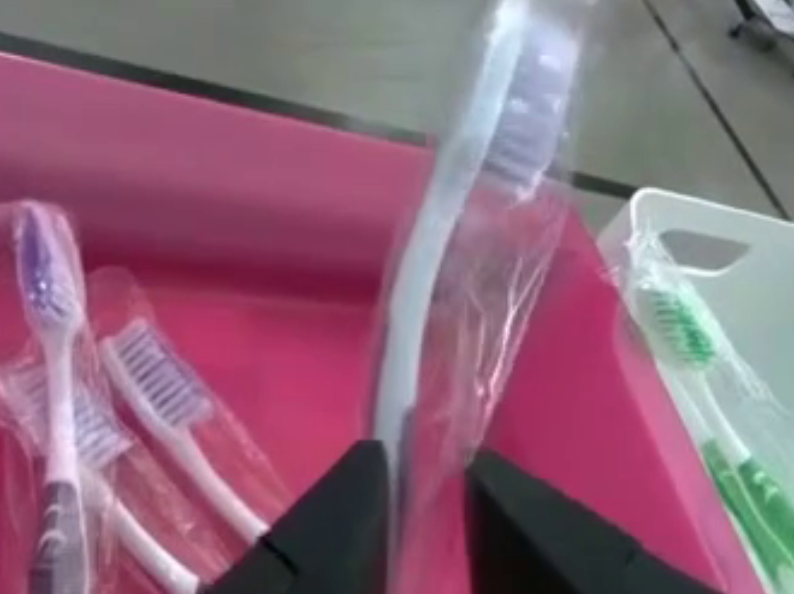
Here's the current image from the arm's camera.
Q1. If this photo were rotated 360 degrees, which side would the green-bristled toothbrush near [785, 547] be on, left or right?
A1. right

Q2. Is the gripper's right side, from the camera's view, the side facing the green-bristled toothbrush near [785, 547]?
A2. yes

